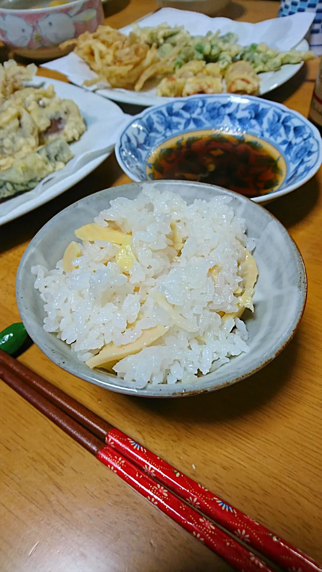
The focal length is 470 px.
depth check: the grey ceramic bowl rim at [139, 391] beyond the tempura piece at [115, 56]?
no
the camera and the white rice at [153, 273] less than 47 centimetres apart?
yes
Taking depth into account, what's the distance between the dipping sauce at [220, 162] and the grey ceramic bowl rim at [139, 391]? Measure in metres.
0.182 metres
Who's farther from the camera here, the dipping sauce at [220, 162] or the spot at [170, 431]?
the dipping sauce at [220, 162]
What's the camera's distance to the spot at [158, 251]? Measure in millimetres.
223 millimetres
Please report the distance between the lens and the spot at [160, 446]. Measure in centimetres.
21.0 centimetres
